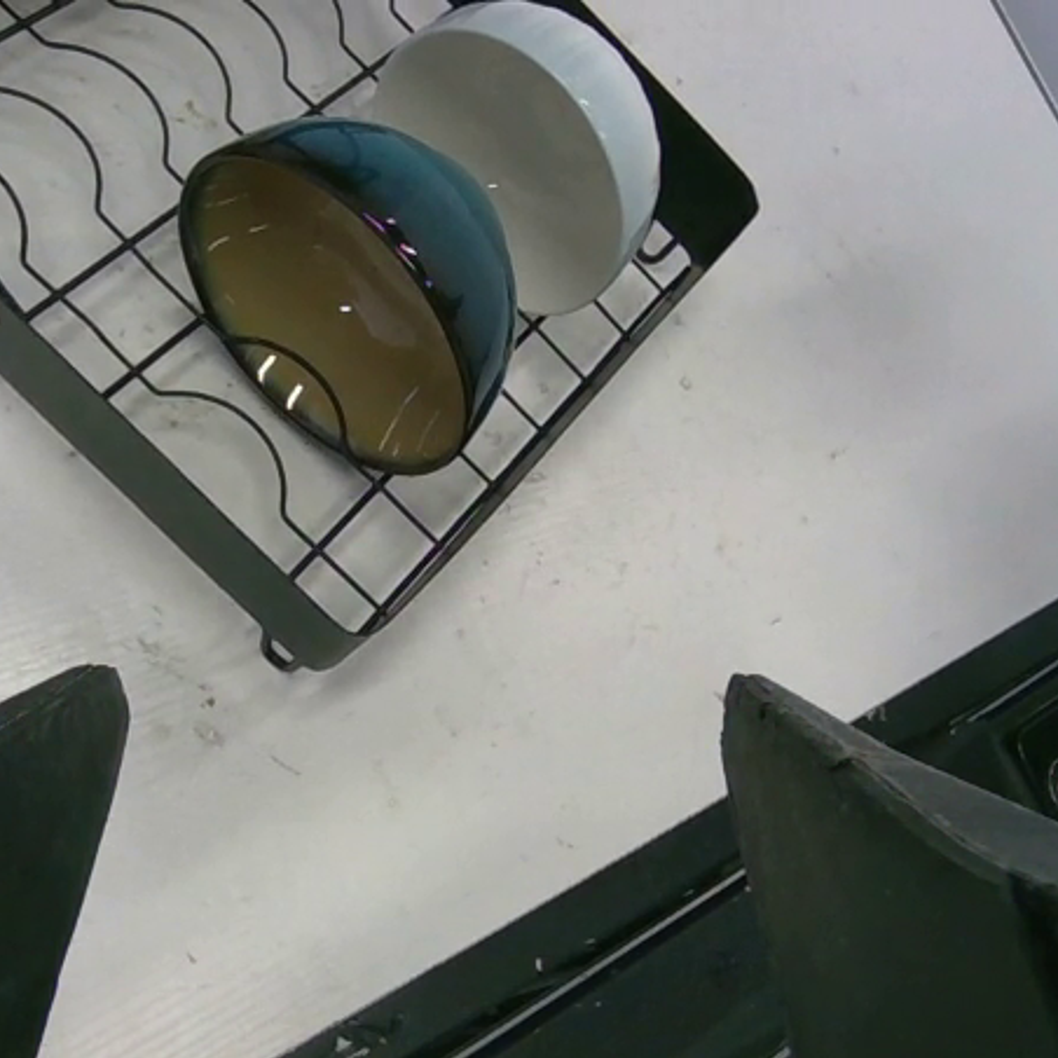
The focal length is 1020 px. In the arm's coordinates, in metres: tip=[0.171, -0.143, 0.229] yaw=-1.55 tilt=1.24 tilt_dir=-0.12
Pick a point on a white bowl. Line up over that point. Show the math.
White bowl: pixel (506, 83)
Spot straight below the gripper: (182, 815)
Error right in the picture ≈ 0.069 m
Error up in the picture ≈ 0.242 m
Picture right, in the arm's axes = (cos(yaw), sin(yaw)) = (cos(-1.55), sin(-1.55)) = (0.021, -1.000)
Picture up, in the arm's axes = (-sin(yaw), cos(yaw)) = (1.000, 0.021)
Move = error right × picture right + error up × picture up = 0.069 × (0.021, -1.000) + 0.242 × (1.000, 0.021) = (0.243, -0.064) m
Target = tip + move = (0.171, -0.143) + (0.243, -0.064) = (0.414, -0.207) m
Length of the move = √(0.243² + (-0.064)²) = 0.251 m
Lined up before the move (within 0.02 m)? 0.251 ≥ 0.02, so no
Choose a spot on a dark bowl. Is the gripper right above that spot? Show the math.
Dark bowl: pixel (340, 232)
Spot straight below the gripper: (182, 815)
Error right in the picture ≈ 0.011 m
Error up in the picture ≈ 0.156 m
Picture right, in the arm's axes = (cos(yaw), sin(yaw)) = (cos(-1.55), sin(-1.55)) = (0.021, -1.000)
Picture up, in the arm's axes = (-sin(yaw), cos(yaw)) = (1.000, 0.021)
Move = error right × picture right + error up × picture up = 0.011 × (0.021, -1.000) + 0.156 × (1.000, 0.021) = (0.156, -0.008) m
Target = tip + move = (0.171, -0.143) + (0.156, -0.008) = (0.327, -0.151) m
Length of the move = √(0.156² + (-0.008)²) = 0.156 m
Lined up (within 0.02 m)? 0.156 ≥ 0.02, so no
